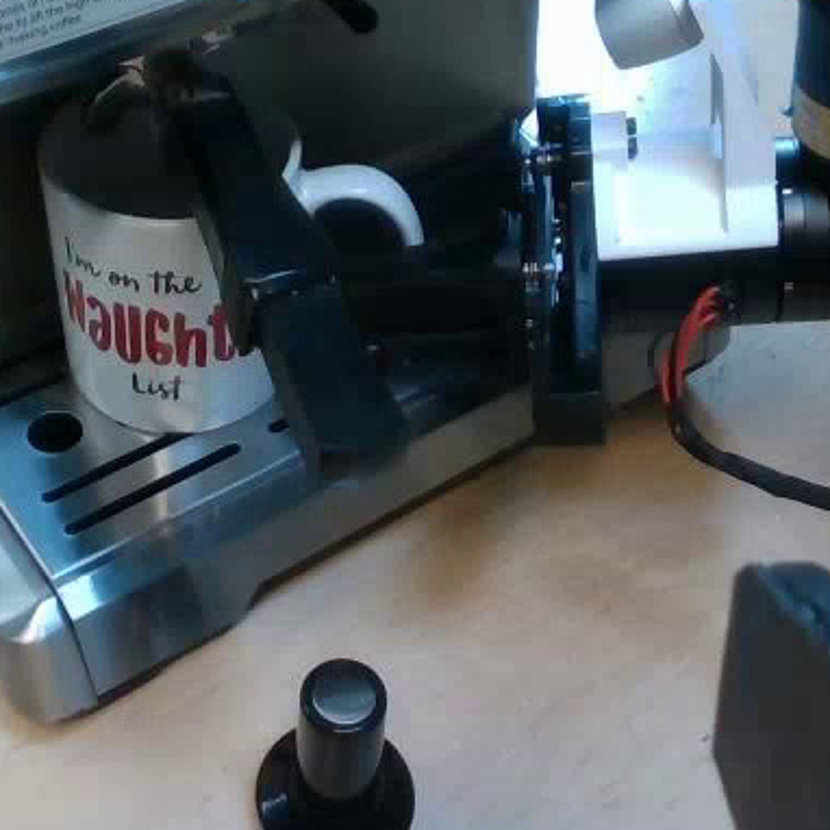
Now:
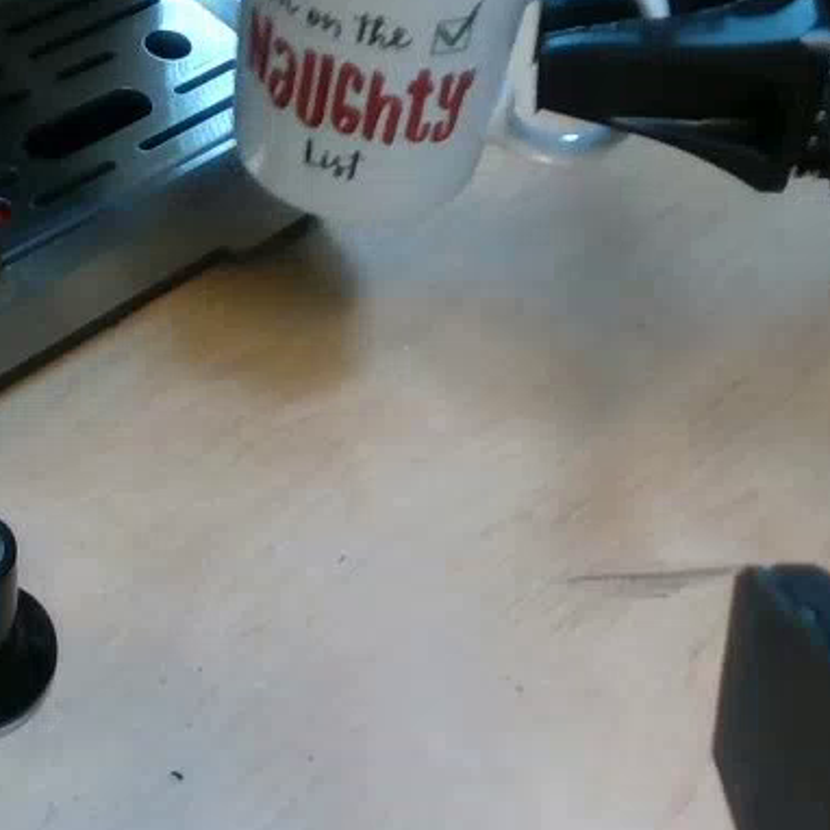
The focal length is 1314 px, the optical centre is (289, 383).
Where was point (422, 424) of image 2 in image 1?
hidden
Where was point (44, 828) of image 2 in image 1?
out of view
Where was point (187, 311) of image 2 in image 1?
[549, 468]
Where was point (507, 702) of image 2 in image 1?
out of view
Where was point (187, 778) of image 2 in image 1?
out of view
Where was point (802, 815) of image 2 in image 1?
on the gripper
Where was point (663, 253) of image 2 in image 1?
out of view
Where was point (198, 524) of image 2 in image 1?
[556, 688]
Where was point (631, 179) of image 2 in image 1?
out of view
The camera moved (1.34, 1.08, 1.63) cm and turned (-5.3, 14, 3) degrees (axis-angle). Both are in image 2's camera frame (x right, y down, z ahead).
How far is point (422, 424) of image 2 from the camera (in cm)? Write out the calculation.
In image 1: hidden, so can't triangulate
Estimated depth ≈ 49.3 cm
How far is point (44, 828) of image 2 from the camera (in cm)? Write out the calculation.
In image 1: out of view, so can't triangulate
Estimated depth ≈ 37.6 cm
